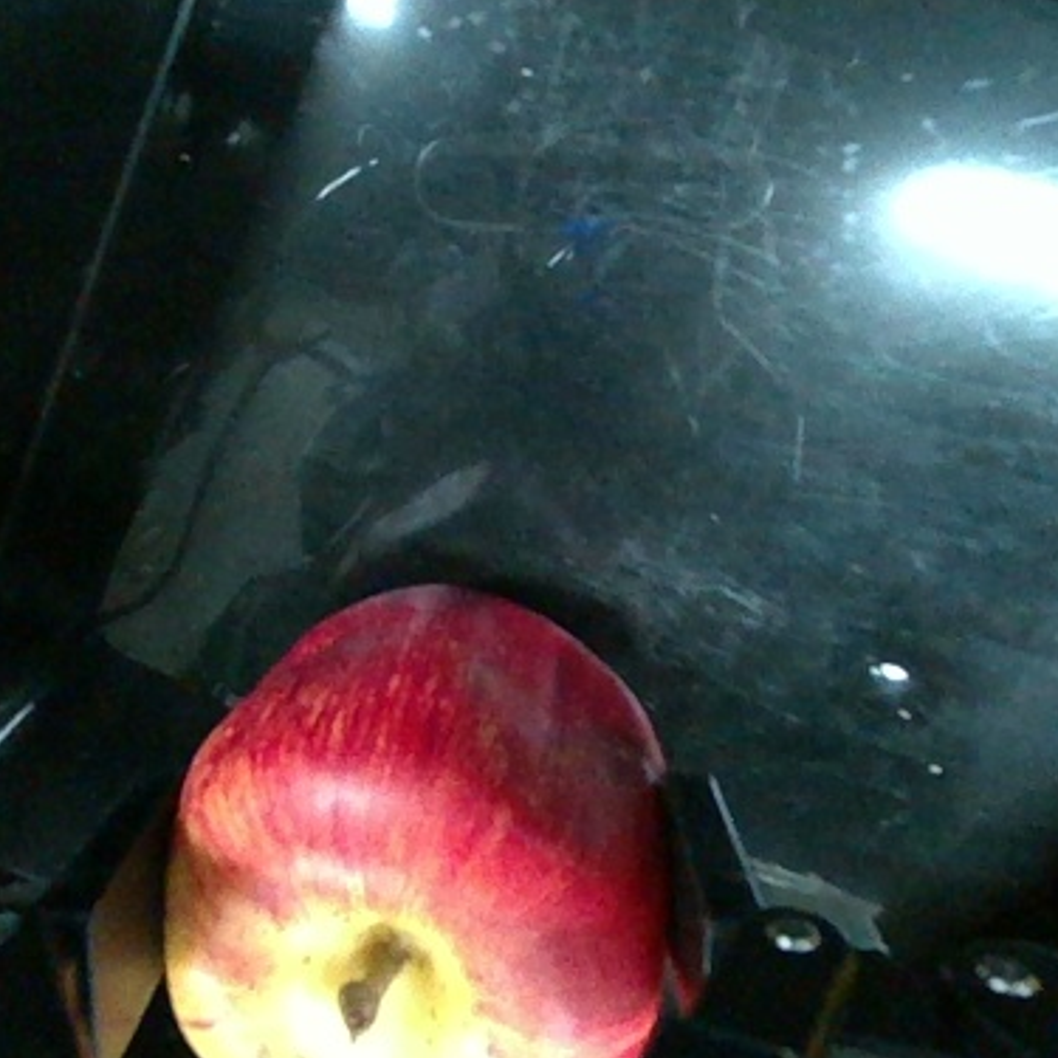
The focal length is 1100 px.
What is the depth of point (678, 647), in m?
0.183
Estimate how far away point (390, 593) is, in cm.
17.6
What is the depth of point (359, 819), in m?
0.129
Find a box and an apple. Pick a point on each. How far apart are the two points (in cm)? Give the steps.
Box: at (706, 325), depth: about 17.1 cm
Apple: at (418, 864), depth: about 12.6 cm
Difference across the image: about 7.9 cm
Depth difference = 17.1 - 12.6 = 4.5 cm
Straight-line distance = sqrt(difference across the image^2 + depth difference^2) = sqrt(7.9^2 + 4.5^2) = 9.1 cm
